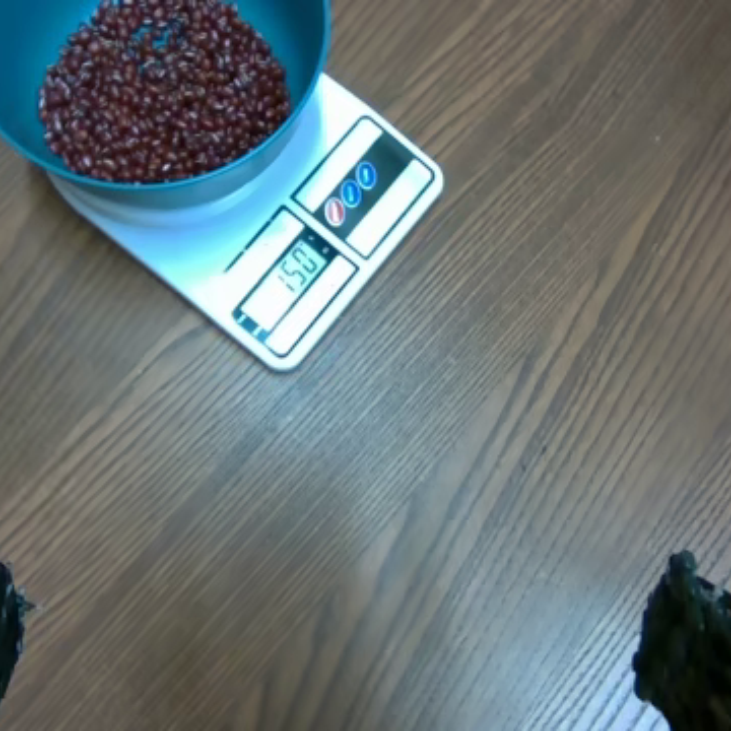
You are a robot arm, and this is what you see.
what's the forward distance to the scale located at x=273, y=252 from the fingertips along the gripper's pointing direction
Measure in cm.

28.4 centimetres

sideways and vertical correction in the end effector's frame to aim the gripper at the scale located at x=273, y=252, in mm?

Left 37 millimetres, then down 31 millimetres

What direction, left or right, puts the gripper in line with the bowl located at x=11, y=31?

Left

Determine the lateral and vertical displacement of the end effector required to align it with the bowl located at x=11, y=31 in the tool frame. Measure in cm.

Left 16.1 centimetres, then up 7.9 centimetres

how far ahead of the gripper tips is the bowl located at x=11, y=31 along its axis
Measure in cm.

28.8 centimetres

